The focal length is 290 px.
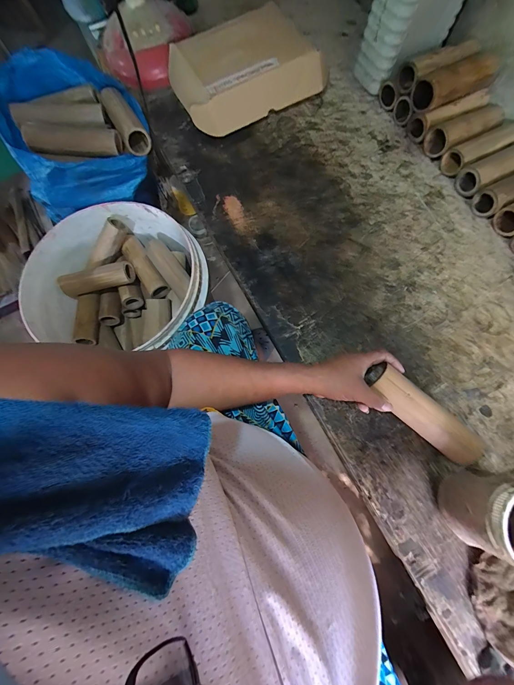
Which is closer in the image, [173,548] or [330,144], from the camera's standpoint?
[173,548]

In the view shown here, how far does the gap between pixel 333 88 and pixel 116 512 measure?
0.926 m

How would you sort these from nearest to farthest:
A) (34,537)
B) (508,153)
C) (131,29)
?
1. (34,537)
2. (508,153)
3. (131,29)

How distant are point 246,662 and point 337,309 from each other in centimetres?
46.7

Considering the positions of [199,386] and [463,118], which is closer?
[199,386]

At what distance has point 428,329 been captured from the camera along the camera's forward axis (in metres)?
0.524

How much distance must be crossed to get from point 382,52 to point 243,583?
37.31 inches

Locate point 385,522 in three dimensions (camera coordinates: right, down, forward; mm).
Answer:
(197, 276, 439)

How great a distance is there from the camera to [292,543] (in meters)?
0.275

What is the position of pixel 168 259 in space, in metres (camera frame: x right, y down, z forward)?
(-0.225, -0.210, 0.725)

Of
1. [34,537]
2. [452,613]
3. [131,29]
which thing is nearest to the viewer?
[34,537]

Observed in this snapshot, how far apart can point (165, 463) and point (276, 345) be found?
0.334m

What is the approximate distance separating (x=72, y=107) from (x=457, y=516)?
0.994 metres

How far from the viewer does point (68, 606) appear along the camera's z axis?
0.161m

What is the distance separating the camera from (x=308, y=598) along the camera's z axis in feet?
0.831

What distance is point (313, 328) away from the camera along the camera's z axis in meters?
0.527

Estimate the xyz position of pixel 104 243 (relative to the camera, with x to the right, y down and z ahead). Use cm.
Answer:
(-36.9, -24.0, 69.6)

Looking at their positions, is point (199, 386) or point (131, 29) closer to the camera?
point (199, 386)

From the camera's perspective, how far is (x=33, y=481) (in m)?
0.155

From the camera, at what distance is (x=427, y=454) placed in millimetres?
460

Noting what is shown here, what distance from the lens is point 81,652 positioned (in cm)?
15.3

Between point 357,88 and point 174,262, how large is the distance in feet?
2.002

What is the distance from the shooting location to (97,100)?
2.025 feet
